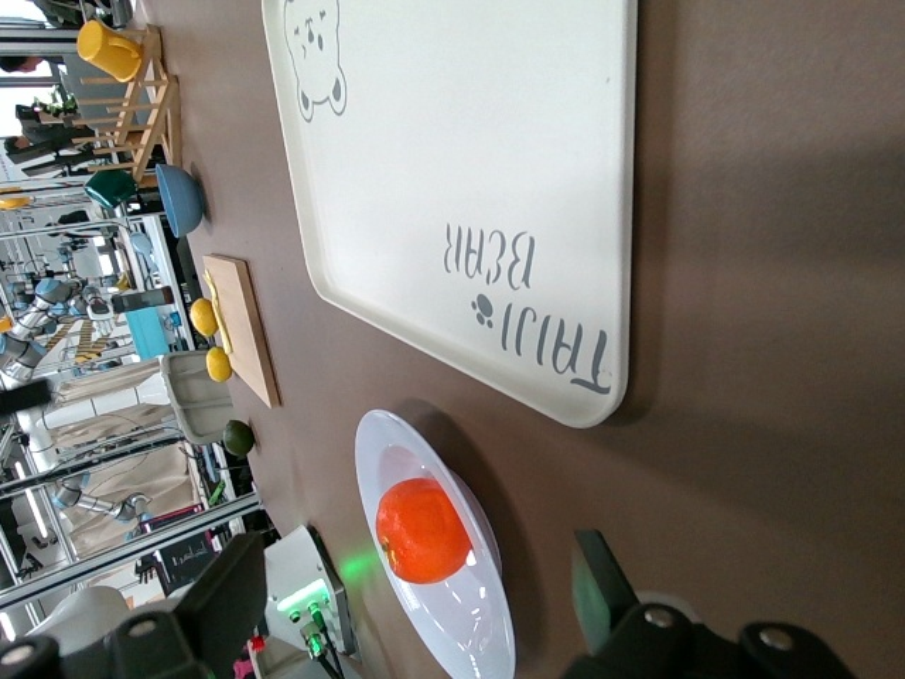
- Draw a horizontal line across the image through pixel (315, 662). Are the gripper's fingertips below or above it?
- In the image, the gripper's fingertips are above pixel (315, 662).
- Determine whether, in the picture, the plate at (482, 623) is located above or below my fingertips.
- In the picture, the plate at (482, 623) is below the fingertips.
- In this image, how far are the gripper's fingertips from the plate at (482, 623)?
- The plate at (482, 623) sits 10.6 inches from the gripper's fingertips.
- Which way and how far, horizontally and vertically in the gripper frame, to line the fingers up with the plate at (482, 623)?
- The sideways and vertical offset from the gripper's axis to the plate at (482, 623) is 1.3 inches to the right and 6.6 inches down.
